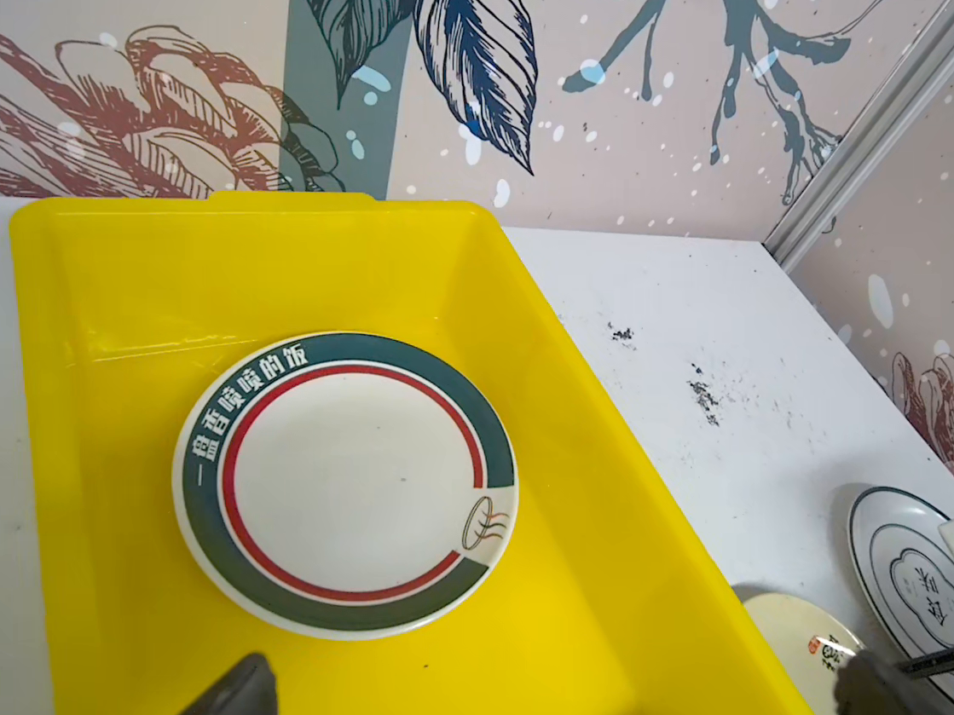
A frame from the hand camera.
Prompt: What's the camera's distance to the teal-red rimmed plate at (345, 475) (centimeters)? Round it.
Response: approximately 32 cm

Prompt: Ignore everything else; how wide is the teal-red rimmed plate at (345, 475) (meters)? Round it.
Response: approximately 0.17 m

